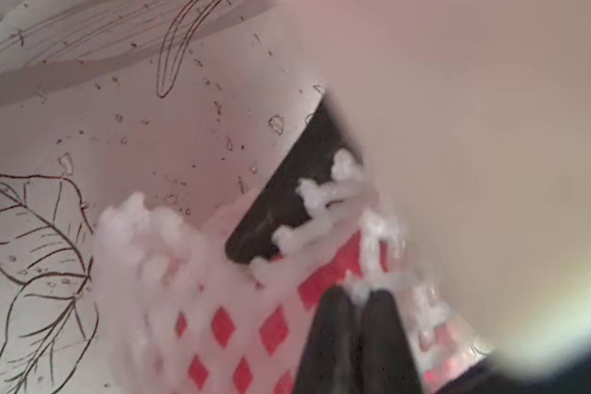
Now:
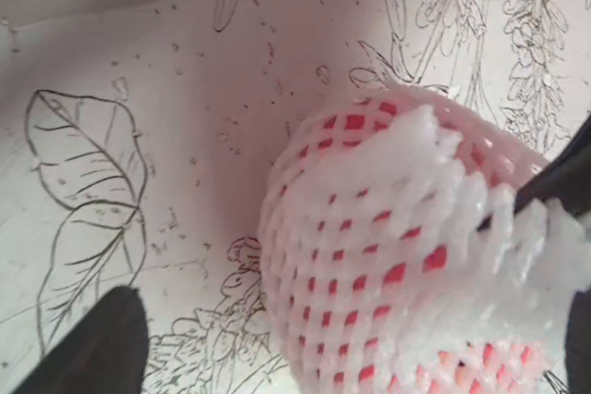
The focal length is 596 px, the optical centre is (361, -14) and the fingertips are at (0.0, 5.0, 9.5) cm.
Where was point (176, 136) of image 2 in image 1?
[123, 204]
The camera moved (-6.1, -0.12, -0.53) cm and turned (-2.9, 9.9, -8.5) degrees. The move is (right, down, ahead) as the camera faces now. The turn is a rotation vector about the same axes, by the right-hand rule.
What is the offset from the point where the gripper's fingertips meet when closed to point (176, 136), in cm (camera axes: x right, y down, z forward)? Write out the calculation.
Same point in image 1: (123, 204)
Lens distortion: small
With the camera's turn undone = (123, 204) rotated by (2.9, -9.9, 8.5) degrees = (-32, 141)
Shift in x = -32 − 176 = -208 px
Pixels from centre = -32 − 361 = -393 px
Depth = (focal length × move right − pixels from centre × move ahead) ÷ shift = (596 × (-6.1) − (-393) × (-0.53)) ÷ (-208) = (-3635.6 − 208.29) ÷ (-208) = -3843.89 ÷ (-208) = 18.5 cm
Right of the camera ≈ -5.7 cm
Down from the camera ≈ 4.4 cm
From the fingertips = (right, down, depth) − fingertips = (-5.7, 4.4, 18.5) − (0.0, 5.0, 9.5) = (-5.7, -0.6, 9.0) cm
Between the fingers? no
